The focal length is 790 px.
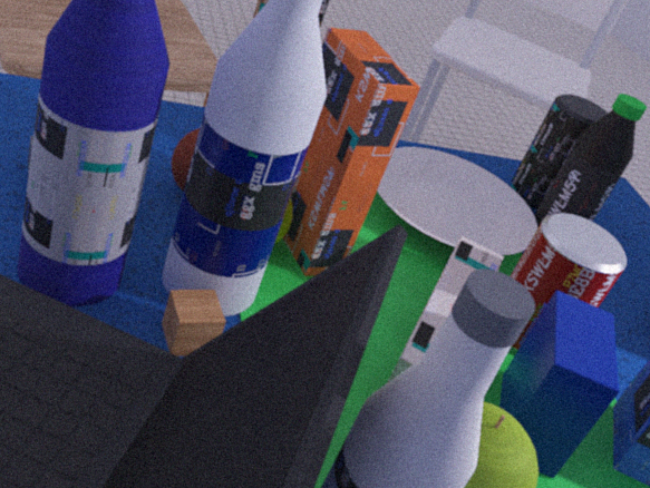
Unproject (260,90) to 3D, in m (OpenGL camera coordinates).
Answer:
(-0.041, 0.096, -0.495)

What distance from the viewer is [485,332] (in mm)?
325

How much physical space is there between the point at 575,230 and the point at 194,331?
32.2cm

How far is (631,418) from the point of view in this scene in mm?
620

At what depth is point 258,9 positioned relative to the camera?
104.63 inches

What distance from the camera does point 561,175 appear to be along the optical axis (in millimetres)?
831

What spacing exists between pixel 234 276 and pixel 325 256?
0.360ft

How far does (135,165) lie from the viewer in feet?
1.697

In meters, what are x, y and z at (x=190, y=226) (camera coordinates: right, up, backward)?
(-0.097, 0.012, -0.568)

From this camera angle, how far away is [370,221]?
2.549 feet

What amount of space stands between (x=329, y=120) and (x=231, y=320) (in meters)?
0.175

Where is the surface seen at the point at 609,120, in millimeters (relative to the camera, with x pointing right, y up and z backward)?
(283, 122, -788)

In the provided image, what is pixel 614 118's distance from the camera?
785mm

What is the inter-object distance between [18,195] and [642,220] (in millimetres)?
715

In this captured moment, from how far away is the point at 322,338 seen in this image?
1.274ft

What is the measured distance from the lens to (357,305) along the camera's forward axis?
39.2 cm
